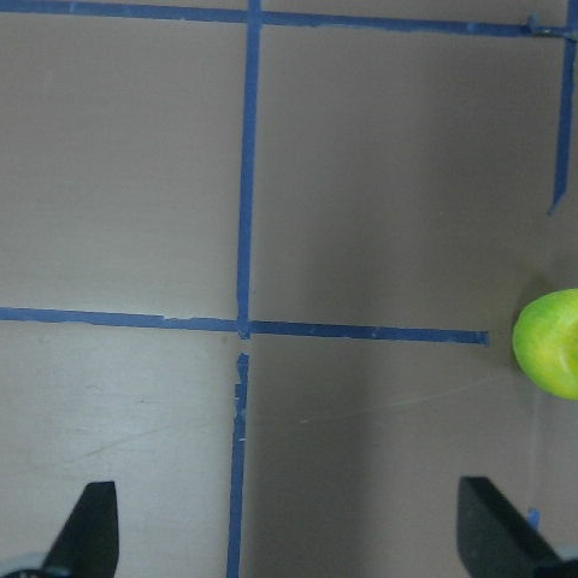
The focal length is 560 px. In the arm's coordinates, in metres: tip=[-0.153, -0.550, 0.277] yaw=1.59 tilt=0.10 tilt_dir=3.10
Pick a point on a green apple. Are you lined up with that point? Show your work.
Green apple: pixel (567, 331)
Going straight down, the gripper lands at: (257, 358)
Offset right in the picture ≈ 0.213 m
Offset up in the picture ≈ 0.022 m
Picture right, in the arm's axes = (cos(yaw), sin(yaw)) = (cos(1.59), sin(1.59)) = (-0.019, 1.000)
Picture up, in the arm's axes = (-sin(yaw), cos(yaw)) = (-1.000, -0.019)
Move = offset right × picture right + offset up × picture up = 0.213 × (-0.019, 1.000) + 0.022 × (-1.000, -0.019) = (-0.026, 0.213) m
Target = tip + move = (-0.153, -0.550) + (-0.026, 0.213) = (-0.179, -0.337) m
Distance to move = √((-0.026)² + 0.213²) = 0.215 m
Lined up (within 0.02 m)? 0.215 ≥ 0.02, so no
